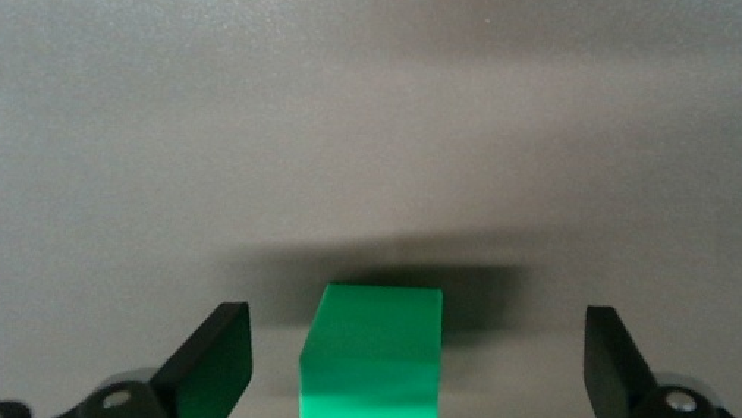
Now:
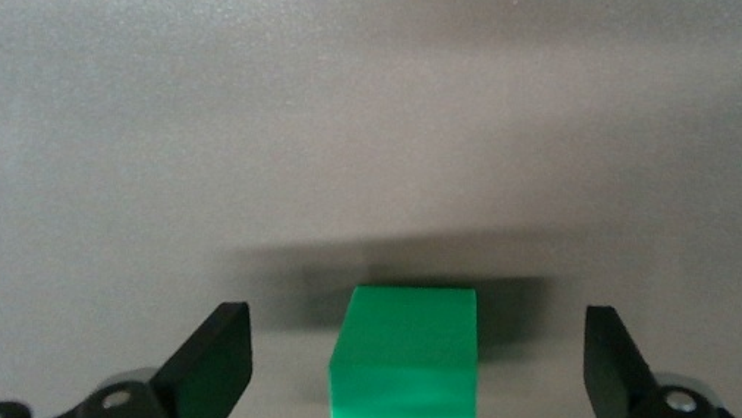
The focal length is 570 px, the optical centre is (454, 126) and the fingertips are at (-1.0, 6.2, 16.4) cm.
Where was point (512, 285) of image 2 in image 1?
[476, 285]
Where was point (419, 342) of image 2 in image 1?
[388, 337]
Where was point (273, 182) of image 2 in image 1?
[252, 182]
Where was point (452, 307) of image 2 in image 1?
[418, 305]
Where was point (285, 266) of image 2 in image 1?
[261, 264]
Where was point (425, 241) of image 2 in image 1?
[396, 242]
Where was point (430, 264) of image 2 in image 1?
[400, 263]
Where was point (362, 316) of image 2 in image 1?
[332, 313]
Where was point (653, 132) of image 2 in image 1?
[612, 146]
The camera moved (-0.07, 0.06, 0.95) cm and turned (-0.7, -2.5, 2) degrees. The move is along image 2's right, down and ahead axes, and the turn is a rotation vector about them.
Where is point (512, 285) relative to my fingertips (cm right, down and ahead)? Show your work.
Match in image 1: (476, 285)
Lens distortion: small
Corrected for the turn = (476, 285) rotated by (0.7, 2.5, -2) degrees = (506, 277)
Shift in y = 277 - 285 = -8 px, too small to triangulate
Estimated depth ≈ 16.1 cm
Right of the camera = (x - centre x) × depth / focal length = (512 - 454) × 16.1 / 570 = 1.6 cm
Down from the camera = (y - centre y) × depth / focal length = (285 - 126) × 16.1 / 570 = 4.5 cm
From the fingertips = (right, down, depth) - fingertips = (1.6, 4.5, 16.1) - (-1.0, 6.2, 16.4) = (2.6, -1.7, -0.3) cm
Between the fingers? maybe
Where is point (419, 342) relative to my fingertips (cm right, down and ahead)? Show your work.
Match in image 1: (388, 337)
Lens distortion: small
Corrected for the turn = (388, 337) rotated by (0.7, 2.5, -2) degrees = (421, 330)
Shift in y = 330 - 342 = -12 px
Pixels from centre = 330 - 126 = 204 px
Depth = (focal length × move down - pixels from centre × move ahead) / shift = (570 × 0.06 - 204 × 0.95) / (-12) = (34.2 - 193.8) / (-12) = -159.6 / (-12) = 13.3 cm
Right of the camera = (x - centre x) × depth / focal length = (419 - 454) × 13.3 / 570 = -0.8 cm
Down from the camera = (y - centre y) × depth / focal length = (342 - 126) × 13.3 / 570 = 5.0 cm
From the fingertips = (right, down, depth) - fingertips = (-0.8, 5.0, 13.3) - (-1.0, 6.2, 16.4) = (0.2, -1.2, -3.1) cm
Between the fingers? maybe
